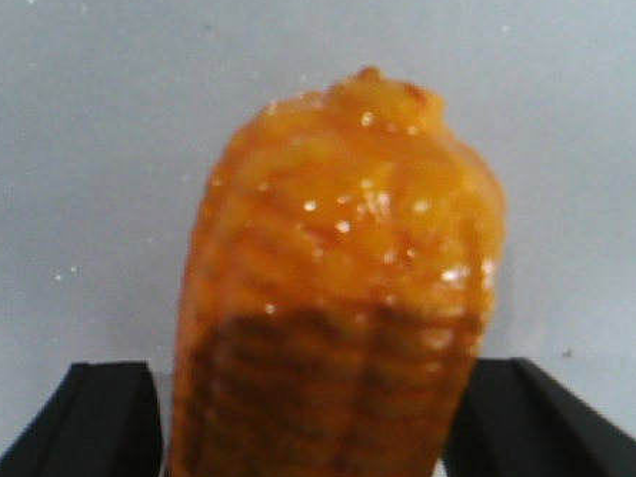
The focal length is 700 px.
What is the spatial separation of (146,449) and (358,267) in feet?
0.149

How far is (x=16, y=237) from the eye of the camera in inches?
5.03

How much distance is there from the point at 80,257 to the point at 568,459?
0.087m

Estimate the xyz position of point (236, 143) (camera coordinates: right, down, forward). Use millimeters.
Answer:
(-11, -13, 93)

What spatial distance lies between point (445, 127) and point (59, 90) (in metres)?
0.066

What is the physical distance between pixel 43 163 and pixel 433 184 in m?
0.073

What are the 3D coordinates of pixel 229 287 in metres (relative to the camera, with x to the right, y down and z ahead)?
(-0.011, 0.006, 0.088)

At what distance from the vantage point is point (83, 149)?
123mm

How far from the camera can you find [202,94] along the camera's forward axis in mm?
119

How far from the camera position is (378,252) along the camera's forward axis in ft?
0.278

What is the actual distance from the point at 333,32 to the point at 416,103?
1.04 inches

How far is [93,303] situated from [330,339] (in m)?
0.062

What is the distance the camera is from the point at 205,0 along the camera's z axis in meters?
0.115

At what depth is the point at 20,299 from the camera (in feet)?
0.430

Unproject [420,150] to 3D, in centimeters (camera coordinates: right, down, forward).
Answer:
(1.3, -1.1, 9.1)

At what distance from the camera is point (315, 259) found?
84 millimetres

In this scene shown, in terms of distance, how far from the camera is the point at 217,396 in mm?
92

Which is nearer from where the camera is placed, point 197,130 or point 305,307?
point 305,307

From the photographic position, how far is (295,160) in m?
0.086

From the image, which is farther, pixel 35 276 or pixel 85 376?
pixel 35 276

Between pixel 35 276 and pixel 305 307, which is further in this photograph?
pixel 35 276
